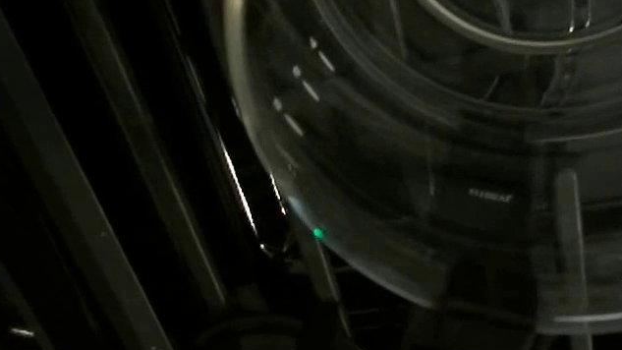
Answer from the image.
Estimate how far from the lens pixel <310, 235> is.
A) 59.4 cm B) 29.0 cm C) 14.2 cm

B

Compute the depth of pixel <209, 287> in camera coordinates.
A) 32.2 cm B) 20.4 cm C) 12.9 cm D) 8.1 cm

A

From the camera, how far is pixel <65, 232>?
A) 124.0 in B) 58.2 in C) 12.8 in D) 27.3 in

C

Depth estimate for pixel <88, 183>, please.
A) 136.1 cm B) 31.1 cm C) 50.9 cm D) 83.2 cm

B

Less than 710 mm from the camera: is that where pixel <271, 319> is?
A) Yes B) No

A

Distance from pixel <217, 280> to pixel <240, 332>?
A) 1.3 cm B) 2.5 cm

B

